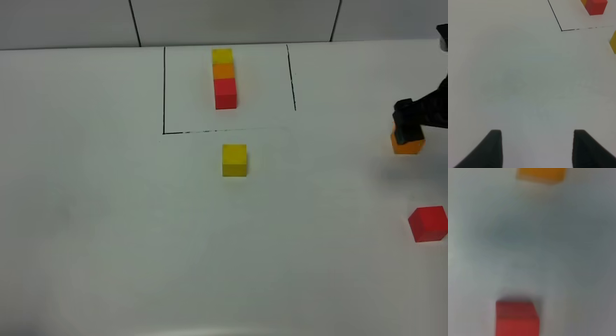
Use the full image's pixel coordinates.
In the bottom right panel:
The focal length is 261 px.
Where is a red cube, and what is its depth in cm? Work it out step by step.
Position in the image: (516, 318)
Opposite edges: (496, 318), (539, 318)
Apparent size = 539 - 496 = 43 px
Real size ≈ 3.9 cm
Depth = focal length · real size / apparent size = 261 · 3.9 / 43 = 23.7 cm
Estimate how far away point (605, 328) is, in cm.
27.8
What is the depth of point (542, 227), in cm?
26.7
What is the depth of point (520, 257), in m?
0.267
